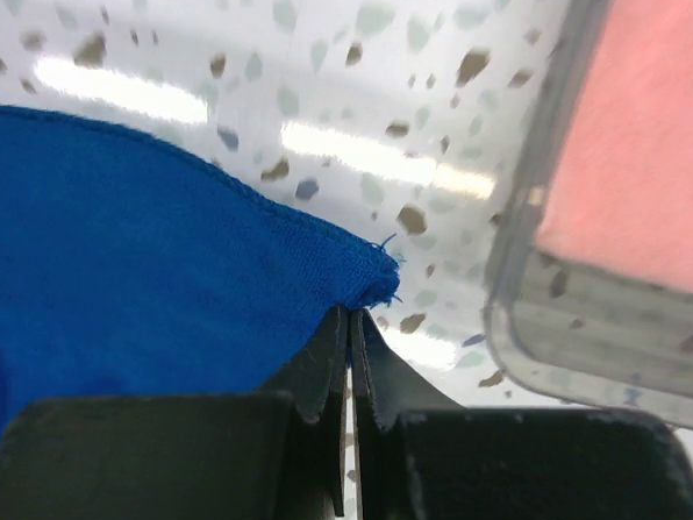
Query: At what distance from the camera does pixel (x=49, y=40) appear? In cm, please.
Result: around 26.7 centimeters
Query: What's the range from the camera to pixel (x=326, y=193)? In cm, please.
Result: around 29.3 centimeters
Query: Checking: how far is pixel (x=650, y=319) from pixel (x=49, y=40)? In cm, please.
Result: around 43.2 centimeters
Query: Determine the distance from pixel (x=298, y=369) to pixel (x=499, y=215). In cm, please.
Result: around 24.4 centimeters
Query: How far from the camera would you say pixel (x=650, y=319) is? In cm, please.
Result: around 32.3 centimeters
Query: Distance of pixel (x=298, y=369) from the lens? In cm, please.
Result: around 9.3 centimeters
